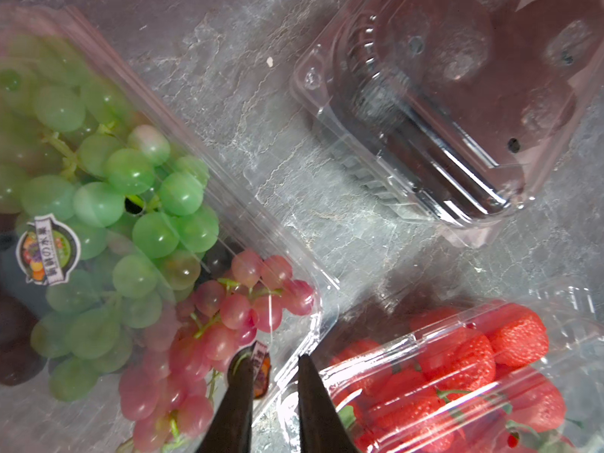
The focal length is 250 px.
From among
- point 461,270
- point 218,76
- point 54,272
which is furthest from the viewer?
point 461,270

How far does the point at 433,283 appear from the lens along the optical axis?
234 mm

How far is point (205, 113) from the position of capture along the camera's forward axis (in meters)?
0.190

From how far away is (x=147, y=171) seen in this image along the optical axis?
0.103 m

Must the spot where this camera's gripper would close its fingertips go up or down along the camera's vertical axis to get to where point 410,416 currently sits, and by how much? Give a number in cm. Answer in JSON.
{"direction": "down", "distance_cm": 4.1}

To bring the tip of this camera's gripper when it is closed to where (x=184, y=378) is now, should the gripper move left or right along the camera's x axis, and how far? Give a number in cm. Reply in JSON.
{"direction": "left", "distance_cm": 5.1}

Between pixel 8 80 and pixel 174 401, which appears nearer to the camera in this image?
pixel 8 80

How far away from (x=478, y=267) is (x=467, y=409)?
0.134 metres

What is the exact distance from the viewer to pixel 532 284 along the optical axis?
26.1cm

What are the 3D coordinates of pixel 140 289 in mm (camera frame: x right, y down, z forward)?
(-71, 26, 106)

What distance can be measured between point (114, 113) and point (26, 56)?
3.6cm

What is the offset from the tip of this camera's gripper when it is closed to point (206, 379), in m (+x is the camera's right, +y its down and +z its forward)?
(-0.042, 0.027, 0.037)

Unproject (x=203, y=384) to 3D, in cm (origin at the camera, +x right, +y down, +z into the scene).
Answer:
(-5.3, 7.9, 13.2)

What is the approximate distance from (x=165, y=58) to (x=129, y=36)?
3.0cm

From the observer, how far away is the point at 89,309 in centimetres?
10.1

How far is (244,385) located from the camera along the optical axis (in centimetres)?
7.7

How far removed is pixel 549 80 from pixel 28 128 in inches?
10.65

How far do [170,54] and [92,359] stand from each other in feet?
0.645

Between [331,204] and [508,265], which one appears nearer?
[331,204]

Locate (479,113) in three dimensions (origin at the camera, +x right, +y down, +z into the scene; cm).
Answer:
(9.5, -5.8, 14.8)

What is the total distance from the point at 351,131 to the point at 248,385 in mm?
131

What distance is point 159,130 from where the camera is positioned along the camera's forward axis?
118 mm

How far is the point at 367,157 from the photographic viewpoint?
6.20 inches

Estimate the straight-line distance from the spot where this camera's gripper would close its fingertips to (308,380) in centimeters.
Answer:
1.9

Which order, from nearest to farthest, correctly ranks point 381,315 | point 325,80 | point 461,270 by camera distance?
1. point 325,80
2. point 381,315
3. point 461,270

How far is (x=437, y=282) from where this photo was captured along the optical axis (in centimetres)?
23.5

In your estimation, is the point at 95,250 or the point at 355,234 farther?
the point at 355,234
